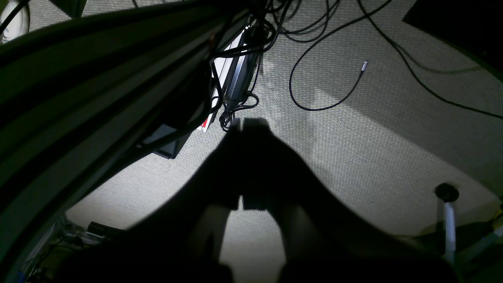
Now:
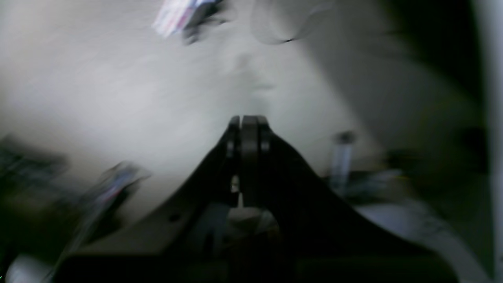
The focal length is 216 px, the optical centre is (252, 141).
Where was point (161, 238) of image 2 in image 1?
on the gripper
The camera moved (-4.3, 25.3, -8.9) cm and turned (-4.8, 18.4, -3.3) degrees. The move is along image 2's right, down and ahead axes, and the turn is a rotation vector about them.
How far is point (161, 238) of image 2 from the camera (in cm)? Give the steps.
In image 1: it moves with the camera, so can't triangulate
Depth ~ 5.1 cm
